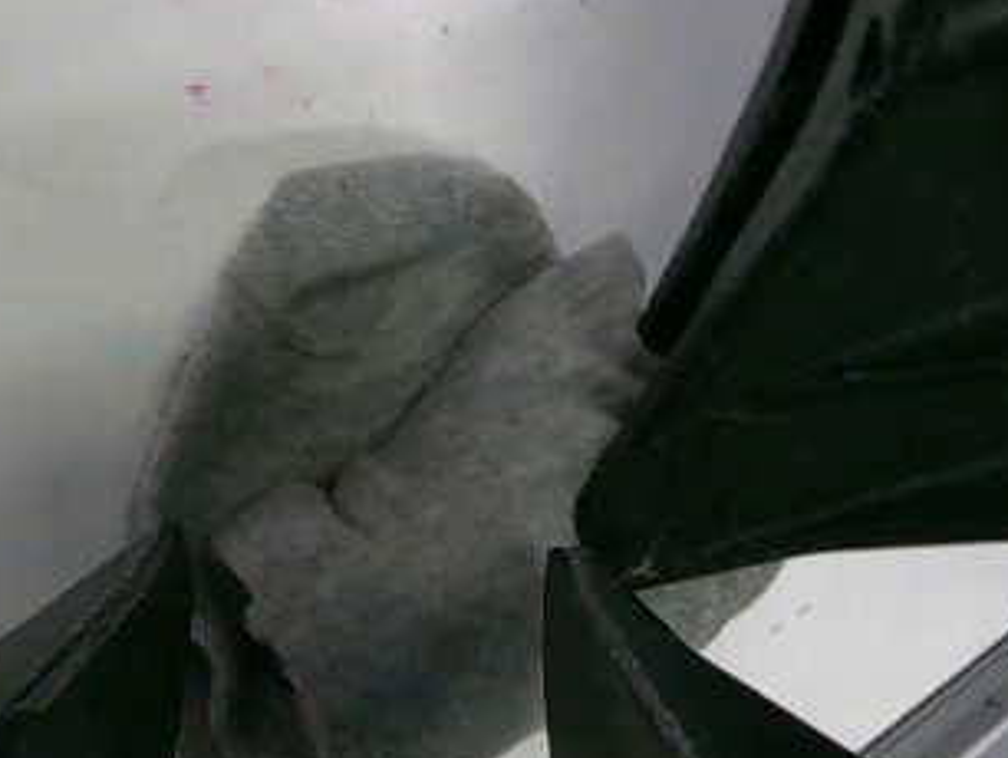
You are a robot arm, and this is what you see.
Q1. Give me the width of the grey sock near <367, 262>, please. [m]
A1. The grey sock near <367, 262>: about 0.033 metres.

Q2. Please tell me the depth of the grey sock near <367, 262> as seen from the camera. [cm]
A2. That's 18.6 centimetres.

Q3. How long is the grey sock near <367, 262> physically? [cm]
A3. About 7.5 centimetres.

